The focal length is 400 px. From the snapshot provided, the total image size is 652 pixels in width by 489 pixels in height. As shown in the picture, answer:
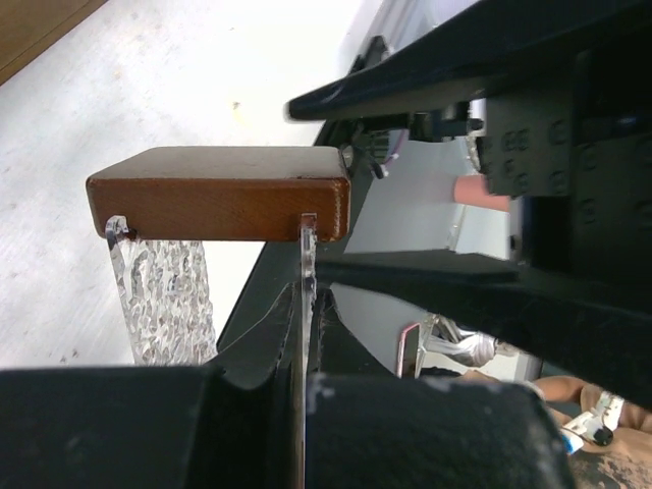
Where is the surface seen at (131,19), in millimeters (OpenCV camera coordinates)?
(-128, -153, 264)

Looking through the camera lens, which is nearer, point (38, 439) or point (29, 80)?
point (38, 439)

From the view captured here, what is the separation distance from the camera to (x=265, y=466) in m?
0.06

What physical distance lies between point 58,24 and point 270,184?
0.608ft

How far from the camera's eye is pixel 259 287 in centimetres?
40.2

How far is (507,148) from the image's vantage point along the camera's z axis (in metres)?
0.14

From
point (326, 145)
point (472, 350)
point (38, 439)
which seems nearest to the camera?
point (38, 439)

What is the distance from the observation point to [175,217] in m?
0.12

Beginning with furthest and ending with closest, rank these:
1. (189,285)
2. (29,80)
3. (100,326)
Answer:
1. (100,326)
2. (29,80)
3. (189,285)

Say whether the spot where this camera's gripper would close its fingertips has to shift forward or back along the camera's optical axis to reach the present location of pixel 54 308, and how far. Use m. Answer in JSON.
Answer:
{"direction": "forward", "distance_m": 0.099}

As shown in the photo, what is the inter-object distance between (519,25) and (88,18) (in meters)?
0.26

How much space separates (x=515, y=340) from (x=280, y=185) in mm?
77

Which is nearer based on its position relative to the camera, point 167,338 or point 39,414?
point 39,414

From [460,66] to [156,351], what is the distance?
0.13 metres

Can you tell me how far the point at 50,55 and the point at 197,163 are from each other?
0.17 m

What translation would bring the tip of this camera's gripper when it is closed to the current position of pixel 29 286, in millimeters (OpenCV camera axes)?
(-170, 5, 86)

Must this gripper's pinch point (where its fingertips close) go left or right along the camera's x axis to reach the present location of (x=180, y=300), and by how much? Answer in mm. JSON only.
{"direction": "left", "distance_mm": 51}

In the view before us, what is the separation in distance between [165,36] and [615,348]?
1.045 feet

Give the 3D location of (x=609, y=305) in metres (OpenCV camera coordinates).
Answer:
(0.063, 0.012, 0.087)

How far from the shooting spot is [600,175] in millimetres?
105

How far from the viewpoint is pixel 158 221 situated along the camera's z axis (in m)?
0.12

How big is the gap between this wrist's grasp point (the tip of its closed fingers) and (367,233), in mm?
436

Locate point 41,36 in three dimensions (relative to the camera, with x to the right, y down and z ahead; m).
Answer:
(-0.145, -0.109, 0.203)

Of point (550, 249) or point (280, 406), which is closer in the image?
point (280, 406)

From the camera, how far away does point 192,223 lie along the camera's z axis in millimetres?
118

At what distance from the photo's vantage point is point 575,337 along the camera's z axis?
95 millimetres

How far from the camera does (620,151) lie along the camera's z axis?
0.323 ft
